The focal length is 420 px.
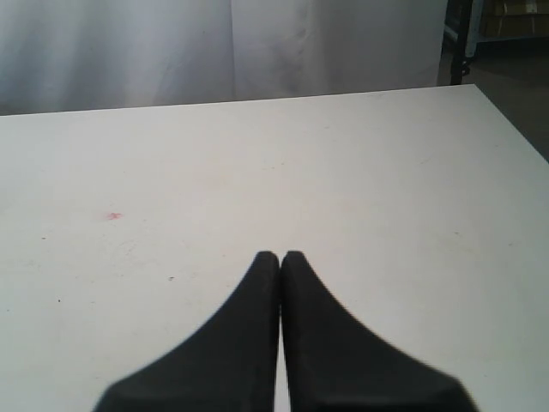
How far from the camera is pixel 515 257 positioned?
0.37 m

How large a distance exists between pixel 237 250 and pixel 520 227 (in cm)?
26.6

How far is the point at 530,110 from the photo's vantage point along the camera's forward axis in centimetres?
212.9

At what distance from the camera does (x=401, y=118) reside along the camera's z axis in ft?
1.97

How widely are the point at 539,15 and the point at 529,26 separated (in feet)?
0.26

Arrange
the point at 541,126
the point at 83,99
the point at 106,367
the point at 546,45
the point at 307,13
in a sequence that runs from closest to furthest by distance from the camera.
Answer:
the point at 106,367, the point at 307,13, the point at 83,99, the point at 541,126, the point at 546,45

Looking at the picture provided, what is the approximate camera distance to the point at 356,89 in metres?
0.84

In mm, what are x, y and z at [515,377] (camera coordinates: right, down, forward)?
(159, 124, 280)

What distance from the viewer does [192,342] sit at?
72mm

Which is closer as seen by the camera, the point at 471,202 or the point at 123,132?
the point at 471,202

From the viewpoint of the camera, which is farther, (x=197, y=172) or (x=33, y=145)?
(x=33, y=145)

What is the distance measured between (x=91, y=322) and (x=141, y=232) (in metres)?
0.11

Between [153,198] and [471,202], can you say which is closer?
[471,202]

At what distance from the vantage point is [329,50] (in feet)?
2.60

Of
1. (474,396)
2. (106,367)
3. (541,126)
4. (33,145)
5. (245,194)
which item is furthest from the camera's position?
(541,126)

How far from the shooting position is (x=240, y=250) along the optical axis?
398 millimetres

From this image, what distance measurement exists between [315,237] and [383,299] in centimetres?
9.1

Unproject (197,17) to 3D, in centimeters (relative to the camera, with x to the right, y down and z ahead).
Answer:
(-13.7, -31.0, 76.9)

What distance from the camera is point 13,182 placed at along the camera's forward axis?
0.53m

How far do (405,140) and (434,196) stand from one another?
12.5 cm

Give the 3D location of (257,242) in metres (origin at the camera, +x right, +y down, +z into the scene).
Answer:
(-0.015, 0.051, 0.406)

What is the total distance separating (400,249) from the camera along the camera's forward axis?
1.263 feet

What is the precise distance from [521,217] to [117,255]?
38.9cm
